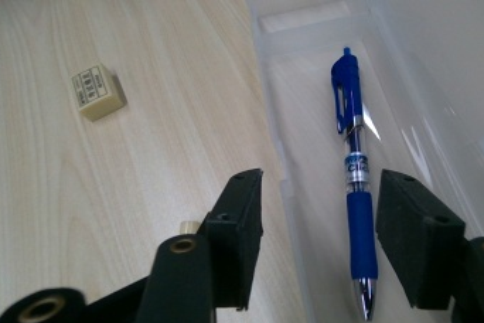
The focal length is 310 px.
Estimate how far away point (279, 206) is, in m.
0.16
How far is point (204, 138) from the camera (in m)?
0.18
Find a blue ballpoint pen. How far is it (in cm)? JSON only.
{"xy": [346, 68], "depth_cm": 17.5}
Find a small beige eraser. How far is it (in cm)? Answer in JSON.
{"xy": [99, 99], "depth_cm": 18.4}
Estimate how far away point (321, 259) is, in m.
0.14
